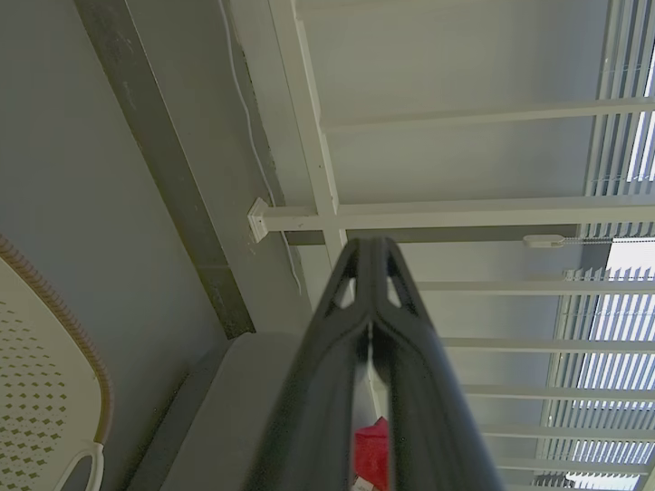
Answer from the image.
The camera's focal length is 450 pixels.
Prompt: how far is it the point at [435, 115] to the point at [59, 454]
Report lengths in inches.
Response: approx. 27.1 in

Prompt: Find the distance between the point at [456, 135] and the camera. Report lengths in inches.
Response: approx. 39.3 in

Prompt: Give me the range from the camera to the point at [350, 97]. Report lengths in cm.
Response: approx. 100.0 cm

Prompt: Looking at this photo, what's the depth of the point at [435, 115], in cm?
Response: approx. 74.5 cm

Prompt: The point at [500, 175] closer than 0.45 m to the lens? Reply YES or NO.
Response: NO

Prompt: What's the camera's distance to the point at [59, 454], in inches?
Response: approx. 17.2 in

